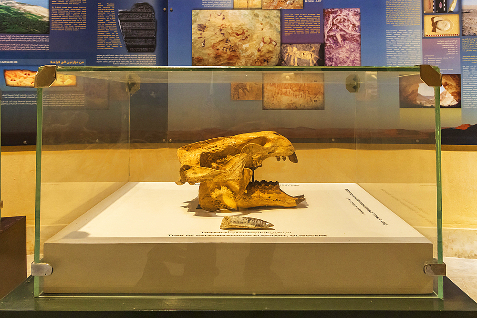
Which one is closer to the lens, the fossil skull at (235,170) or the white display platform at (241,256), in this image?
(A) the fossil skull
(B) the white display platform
B
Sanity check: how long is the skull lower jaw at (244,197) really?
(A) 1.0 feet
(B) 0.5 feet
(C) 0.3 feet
A
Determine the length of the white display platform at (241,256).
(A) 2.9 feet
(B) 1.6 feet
A
